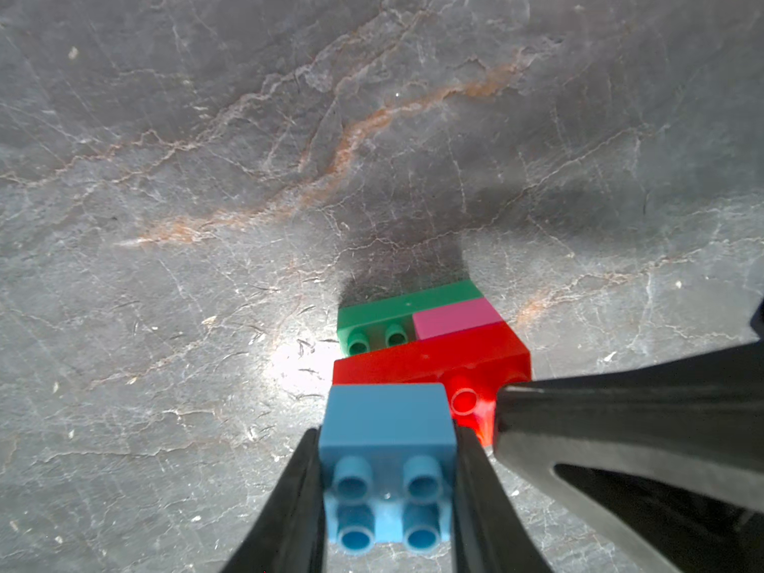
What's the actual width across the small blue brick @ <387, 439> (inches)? 1.2 inches
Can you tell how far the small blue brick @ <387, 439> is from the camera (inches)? 3.2 inches
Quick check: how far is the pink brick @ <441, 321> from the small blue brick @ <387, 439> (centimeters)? 6.2 centimeters
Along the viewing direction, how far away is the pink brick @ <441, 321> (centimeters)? 13.5 centimeters
